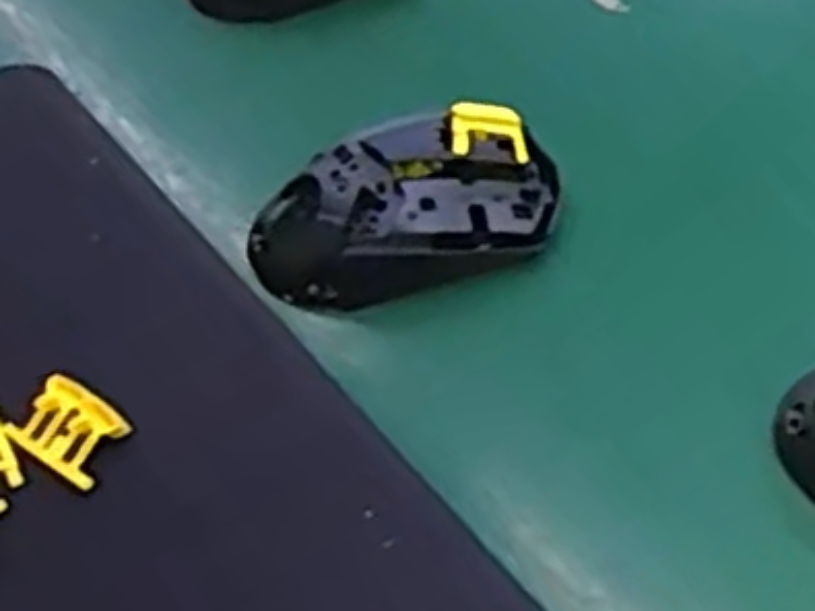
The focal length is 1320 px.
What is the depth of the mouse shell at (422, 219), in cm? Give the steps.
Edge pixels: (247, 260), (554, 164)
Actual size ≈ 12.2 cm
Apparent size = √((554 - 247)² + (260 - 164)²) = 322 px
Depth = focal length × actual size / apparent size = 1320 × 12.2 / 322 = 50.0 cm
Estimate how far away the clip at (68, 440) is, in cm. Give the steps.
Edge pixels: (7, 426), (95, 486)
Actual size ≈ 3.6 cm
Apparent size = √((95 - 7)² + (486 - 426)²) = 107 px
Depth = focal length × actual size / apparent size = 1320 × 3.6 / 107 = 44.4 cm
